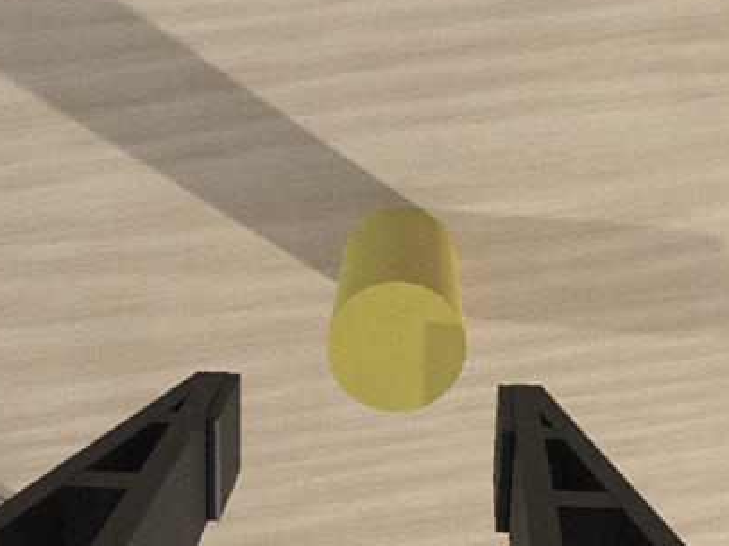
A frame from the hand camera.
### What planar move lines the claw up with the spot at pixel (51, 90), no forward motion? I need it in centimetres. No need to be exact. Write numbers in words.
Seven centimetres left; four centimetres up.

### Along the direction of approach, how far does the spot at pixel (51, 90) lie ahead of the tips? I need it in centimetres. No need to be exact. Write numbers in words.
Seven centimetres.

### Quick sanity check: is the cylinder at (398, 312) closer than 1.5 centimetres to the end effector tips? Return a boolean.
False

